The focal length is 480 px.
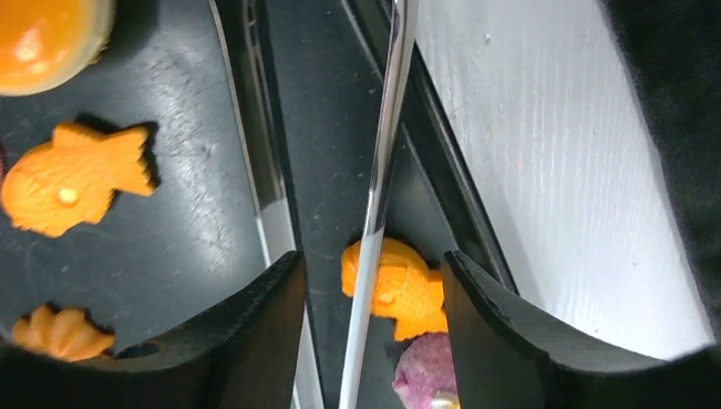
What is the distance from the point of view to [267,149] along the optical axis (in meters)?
0.200

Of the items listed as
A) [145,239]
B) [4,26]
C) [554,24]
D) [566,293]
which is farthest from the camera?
[566,293]

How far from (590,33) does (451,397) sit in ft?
0.538

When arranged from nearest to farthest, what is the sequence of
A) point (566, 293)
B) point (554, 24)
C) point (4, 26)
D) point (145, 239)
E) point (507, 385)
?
point (507, 385)
point (4, 26)
point (554, 24)
point (145, 239)
point (566, 293)

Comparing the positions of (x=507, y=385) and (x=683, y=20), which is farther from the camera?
(x=683, y=20)

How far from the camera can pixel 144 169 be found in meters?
0.195

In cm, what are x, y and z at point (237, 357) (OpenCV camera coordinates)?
(-2.0, 2.5, 7.8)

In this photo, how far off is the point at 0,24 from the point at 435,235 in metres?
0.174

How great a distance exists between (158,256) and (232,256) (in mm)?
32

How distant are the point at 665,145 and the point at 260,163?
170 millimetres

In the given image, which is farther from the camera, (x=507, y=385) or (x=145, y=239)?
(x=145, y=239)

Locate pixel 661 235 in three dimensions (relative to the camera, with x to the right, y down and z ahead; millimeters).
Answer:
(145, 15, 224)

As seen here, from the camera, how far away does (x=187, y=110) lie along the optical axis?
19.3cm

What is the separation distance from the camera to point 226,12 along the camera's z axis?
0.590ft

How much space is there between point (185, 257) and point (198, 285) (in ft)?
0.050

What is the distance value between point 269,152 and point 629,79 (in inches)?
6.05

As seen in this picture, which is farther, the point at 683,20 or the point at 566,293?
the point at 566,293

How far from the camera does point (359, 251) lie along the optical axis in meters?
0.206

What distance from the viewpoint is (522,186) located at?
0.212 metres

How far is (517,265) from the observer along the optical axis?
227 millimetres

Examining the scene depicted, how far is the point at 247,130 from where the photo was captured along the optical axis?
19.7 centimetres

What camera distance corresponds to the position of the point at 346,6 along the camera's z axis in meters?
0.179

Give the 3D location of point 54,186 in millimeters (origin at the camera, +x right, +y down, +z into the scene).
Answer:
(-117, -7, 186)
